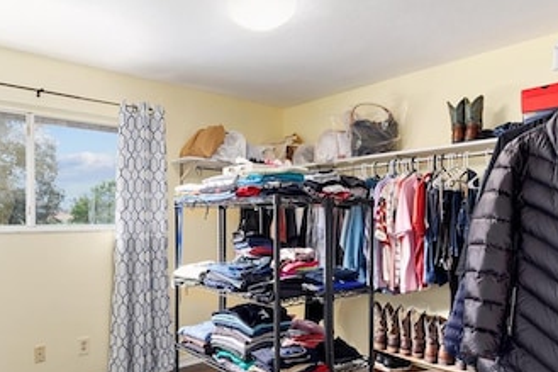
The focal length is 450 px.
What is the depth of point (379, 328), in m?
3.547
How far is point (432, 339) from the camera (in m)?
3.227
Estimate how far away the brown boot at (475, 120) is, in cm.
301.2
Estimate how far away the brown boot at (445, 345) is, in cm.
312.5
